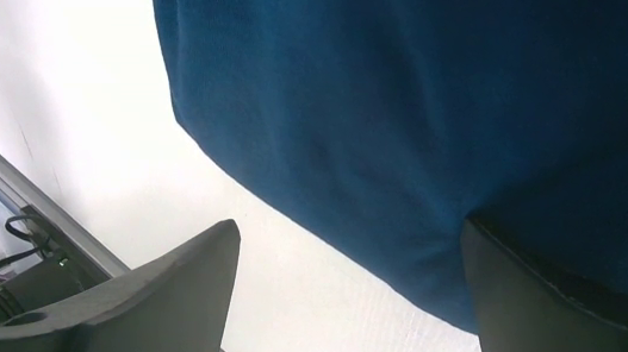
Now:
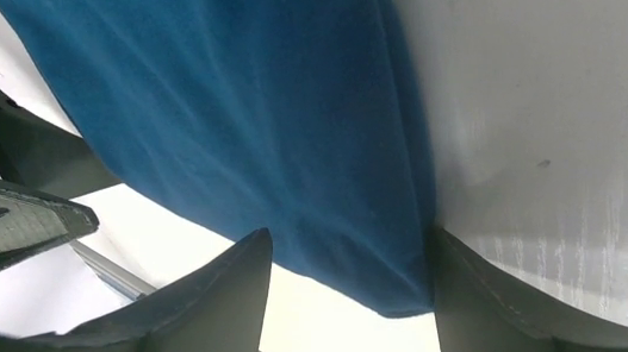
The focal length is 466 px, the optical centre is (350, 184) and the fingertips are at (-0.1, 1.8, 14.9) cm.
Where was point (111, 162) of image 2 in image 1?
[192, 102]
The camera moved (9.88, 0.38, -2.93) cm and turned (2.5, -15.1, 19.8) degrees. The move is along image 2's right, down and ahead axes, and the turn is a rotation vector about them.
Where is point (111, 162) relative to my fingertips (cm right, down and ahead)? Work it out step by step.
In image 1: (192, 102)
Lens distortion: small
Without the rotation = (192, 102) rotated by (-2.5, 15.1, -19.8) degrees = (305, 161)
Parallax in x = 305 - 111 = 194 px
Pixels from centre = 305 - 350 = -45 px
Depth = (focal length * move right - pixels from centre * move ahead) / parallax = (466 * 9.88 - (-45) * (-2.93)) / 194 = (4604.08 - 131.85) / 194 = 4472.23 / 194 = 23.1 cm
Right of the camera = (x - centre x) * depth / focal length = (111 - 350) * 23.1 / 466 = -11.8 cm
Down from the camera = (y - centre y) * depth / focal length = (162 - 184) * 23.1 / 466 = -1.1 cm
From the fingertips = (right, down, depth) - fingertips = (-11.8, -1.1, 23.1) - (-0.1, 1.8, 14.9) = (-11.7, -2.9, 8.2) cm
If I closed now, would that point be between the fingertips? no
